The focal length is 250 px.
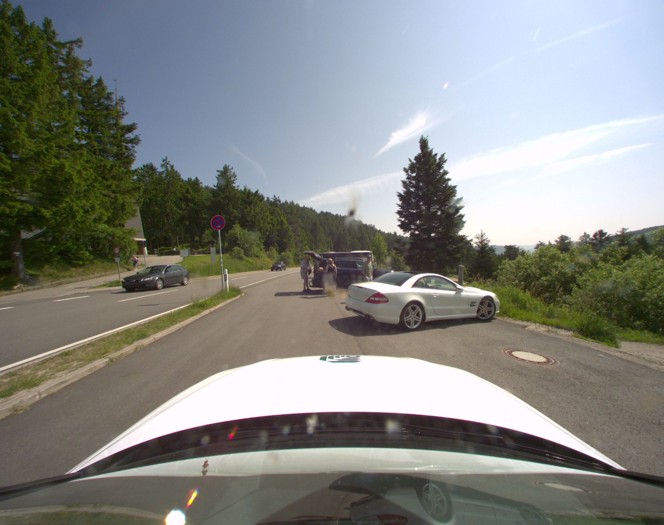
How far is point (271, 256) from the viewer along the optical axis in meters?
65.8

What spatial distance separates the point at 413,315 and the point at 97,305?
11061 mm

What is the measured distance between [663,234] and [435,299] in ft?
46.2

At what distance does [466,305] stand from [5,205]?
2491 centimetres

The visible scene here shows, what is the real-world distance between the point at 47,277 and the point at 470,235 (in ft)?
104

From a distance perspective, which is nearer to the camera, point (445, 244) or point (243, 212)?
point (445, 244)

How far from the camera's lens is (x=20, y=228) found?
16.9 m

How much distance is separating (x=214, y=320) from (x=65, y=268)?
77.6 feet

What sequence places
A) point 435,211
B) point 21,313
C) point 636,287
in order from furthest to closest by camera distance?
1. point 435,211
2. point 636,287
3. point 21,313

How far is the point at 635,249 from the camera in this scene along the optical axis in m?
19.6

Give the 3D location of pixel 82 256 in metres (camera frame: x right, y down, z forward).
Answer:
(-21.91, -0.37, 21.39)

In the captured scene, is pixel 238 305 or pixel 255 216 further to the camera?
pixel 255 216

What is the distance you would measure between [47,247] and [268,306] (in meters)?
21.5

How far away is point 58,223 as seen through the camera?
16.3 m

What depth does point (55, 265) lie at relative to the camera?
1991 centimetres

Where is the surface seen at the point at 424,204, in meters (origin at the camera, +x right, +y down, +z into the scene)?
(6.86, -4.33, 19.44)

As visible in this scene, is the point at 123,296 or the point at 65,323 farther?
the point at 123,296

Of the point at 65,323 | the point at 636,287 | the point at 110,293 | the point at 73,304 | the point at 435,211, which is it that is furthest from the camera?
the point at 435,211

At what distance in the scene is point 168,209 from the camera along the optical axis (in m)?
56.0

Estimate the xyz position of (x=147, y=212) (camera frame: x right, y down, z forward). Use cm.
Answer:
(-4320, -1100, 5681)

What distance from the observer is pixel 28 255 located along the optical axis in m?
17.6

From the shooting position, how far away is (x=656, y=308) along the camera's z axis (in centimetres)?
951

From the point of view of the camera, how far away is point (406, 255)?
815 inches
